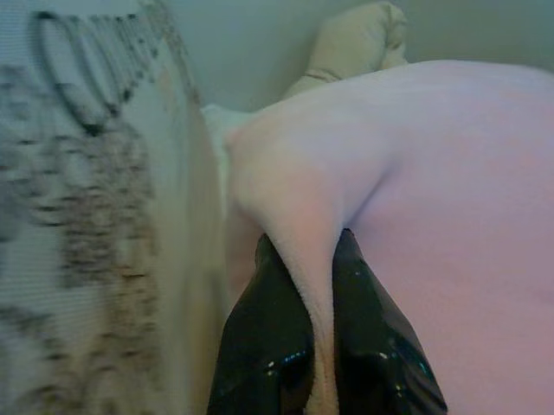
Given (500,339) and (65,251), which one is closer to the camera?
(500,339)

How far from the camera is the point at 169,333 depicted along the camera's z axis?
0.206 m

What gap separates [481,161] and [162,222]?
8.10 inches

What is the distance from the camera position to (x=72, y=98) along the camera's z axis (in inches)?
6.64

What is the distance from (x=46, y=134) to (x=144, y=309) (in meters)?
0.095

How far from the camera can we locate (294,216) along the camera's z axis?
7.2 centimetres

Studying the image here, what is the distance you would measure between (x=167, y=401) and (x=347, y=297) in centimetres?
15.5

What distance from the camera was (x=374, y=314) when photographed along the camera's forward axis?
0.061 m

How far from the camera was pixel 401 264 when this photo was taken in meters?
0.100

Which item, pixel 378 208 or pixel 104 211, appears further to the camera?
pixel 104 211

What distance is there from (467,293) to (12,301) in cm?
12.7

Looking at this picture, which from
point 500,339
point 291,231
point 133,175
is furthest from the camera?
point 133,175

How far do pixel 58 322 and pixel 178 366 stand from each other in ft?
0.364

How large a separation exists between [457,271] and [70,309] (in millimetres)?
126

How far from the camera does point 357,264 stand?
0.227 feet

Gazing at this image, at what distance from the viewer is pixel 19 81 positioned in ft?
0.431

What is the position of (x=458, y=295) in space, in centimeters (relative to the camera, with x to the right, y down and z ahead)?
(4.9, 2.4, 9.6)

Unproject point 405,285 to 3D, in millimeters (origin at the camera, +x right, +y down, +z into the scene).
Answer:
(34, 21, 97)

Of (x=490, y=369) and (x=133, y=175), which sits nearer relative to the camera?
(x=490, y=369)

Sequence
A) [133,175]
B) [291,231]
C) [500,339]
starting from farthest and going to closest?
[133,175], [500,339], [291,231]

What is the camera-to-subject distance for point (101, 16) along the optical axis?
26.4cm

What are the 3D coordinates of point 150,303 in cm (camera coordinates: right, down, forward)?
(-7.0, 5.1, 18.9)

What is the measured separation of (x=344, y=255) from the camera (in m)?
0.070
